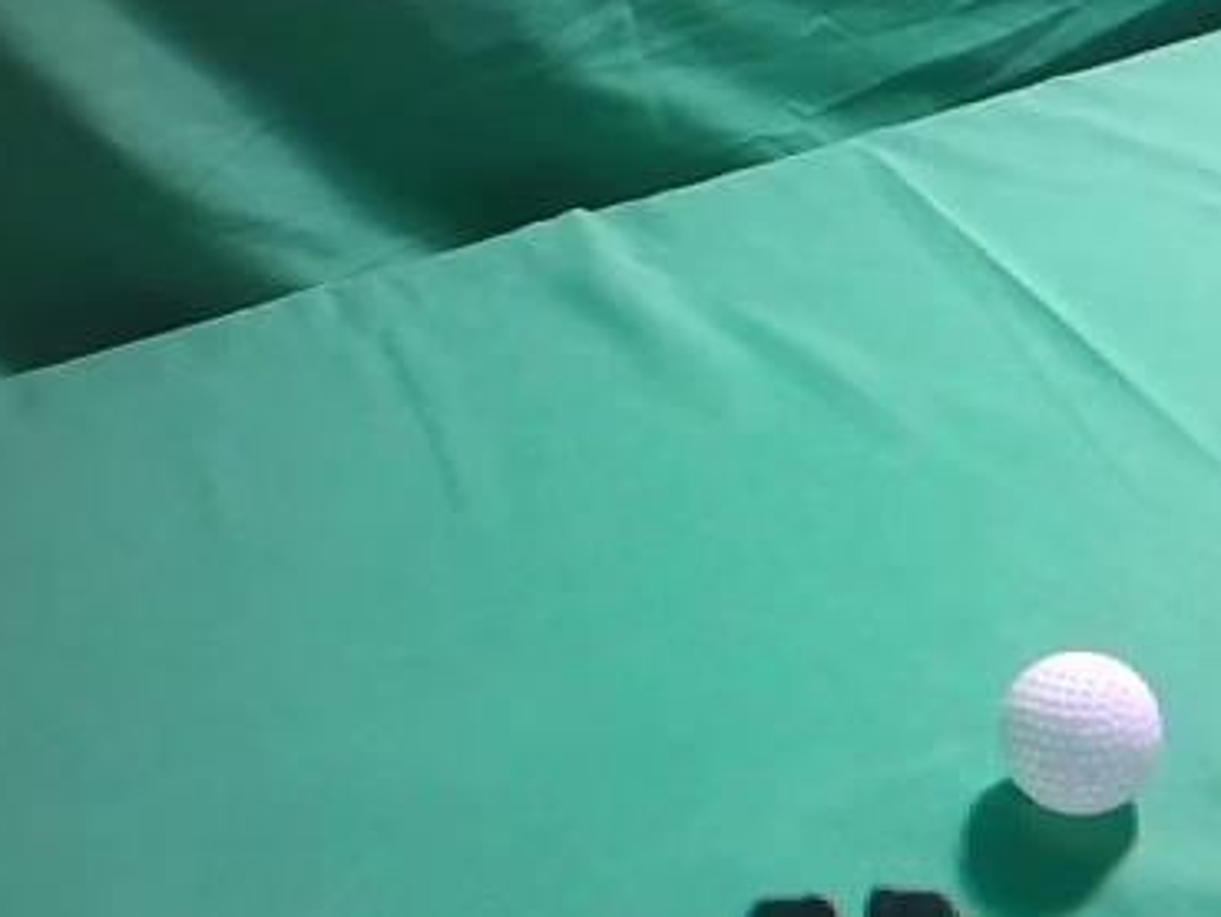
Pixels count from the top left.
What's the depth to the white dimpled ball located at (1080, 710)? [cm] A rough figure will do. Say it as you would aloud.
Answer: thirty-nine centimetres
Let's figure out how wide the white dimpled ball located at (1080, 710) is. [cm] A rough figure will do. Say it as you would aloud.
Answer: four centimetres
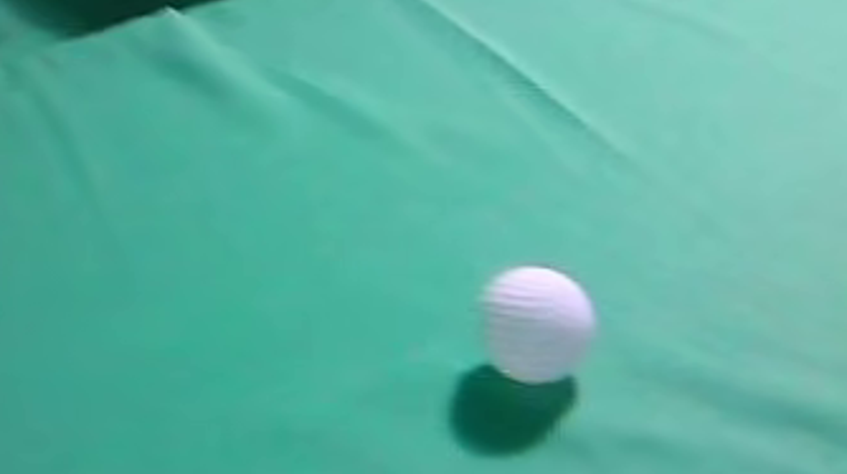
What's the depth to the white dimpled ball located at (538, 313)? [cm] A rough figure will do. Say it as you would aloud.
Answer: forty-two centimetres
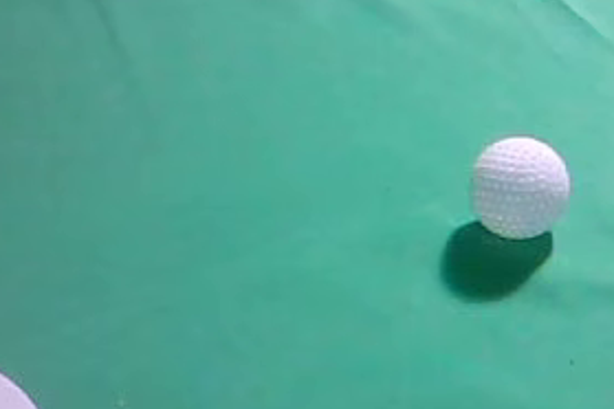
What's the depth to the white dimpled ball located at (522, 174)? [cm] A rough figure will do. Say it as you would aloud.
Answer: forty-one centimetres
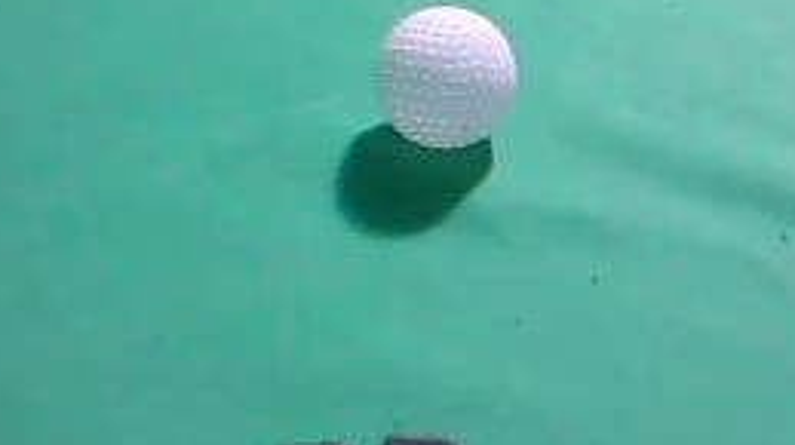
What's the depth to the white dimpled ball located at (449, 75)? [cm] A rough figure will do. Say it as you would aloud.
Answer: forty-one centimetres
